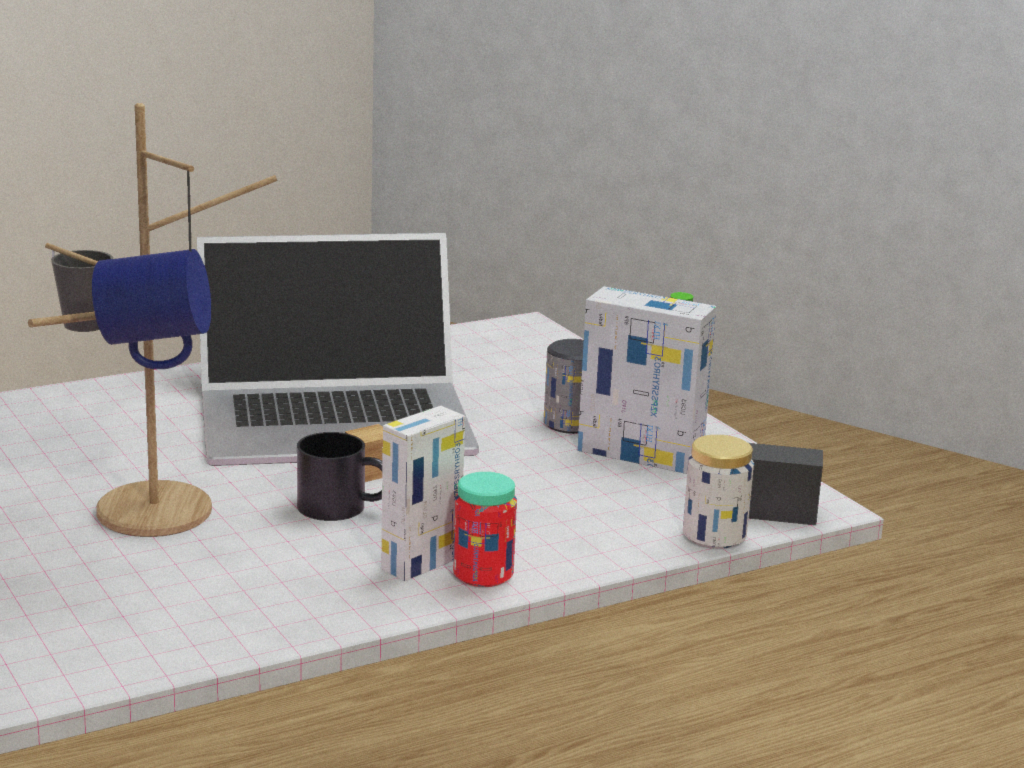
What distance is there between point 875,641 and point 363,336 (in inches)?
68.26

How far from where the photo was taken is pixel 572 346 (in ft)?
7.777

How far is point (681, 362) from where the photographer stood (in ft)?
7.292

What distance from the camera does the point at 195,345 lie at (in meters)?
5.049

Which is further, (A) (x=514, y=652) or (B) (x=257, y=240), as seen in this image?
(A) (x=514, y=652)

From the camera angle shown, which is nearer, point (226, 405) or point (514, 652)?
point (226, 405)

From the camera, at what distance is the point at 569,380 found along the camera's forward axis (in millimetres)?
2347

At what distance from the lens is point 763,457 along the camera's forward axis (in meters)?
2.134

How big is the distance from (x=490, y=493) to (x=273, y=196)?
3.396 metres

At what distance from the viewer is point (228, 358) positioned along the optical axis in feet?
8.029

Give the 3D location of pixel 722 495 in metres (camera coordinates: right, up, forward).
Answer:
(0.239, -0.127, 2.045)

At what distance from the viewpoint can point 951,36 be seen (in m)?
4.440

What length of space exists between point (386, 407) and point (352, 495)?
316 mm

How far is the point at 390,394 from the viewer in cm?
245.0

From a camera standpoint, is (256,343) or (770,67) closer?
(256,343)

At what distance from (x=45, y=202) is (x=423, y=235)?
220.3cm

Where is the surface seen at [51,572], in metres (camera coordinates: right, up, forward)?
(-0.502, -0.205, 1.958)
